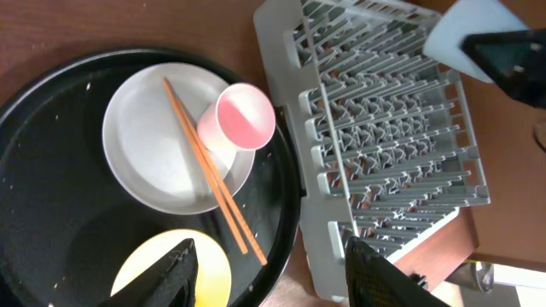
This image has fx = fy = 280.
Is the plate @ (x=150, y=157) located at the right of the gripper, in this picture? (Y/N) N
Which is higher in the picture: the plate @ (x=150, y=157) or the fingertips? the plate @ (x=150, y=157)
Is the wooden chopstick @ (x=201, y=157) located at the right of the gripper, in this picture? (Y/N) N
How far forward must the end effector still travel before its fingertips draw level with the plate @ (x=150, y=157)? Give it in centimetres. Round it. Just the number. 22
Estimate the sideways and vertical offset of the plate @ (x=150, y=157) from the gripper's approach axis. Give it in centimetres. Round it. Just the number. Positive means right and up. (-15, -8)
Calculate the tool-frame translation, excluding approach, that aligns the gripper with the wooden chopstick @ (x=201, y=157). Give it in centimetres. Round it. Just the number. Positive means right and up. (-9, -8)
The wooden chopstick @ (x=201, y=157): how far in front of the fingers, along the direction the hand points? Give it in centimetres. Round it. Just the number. 24
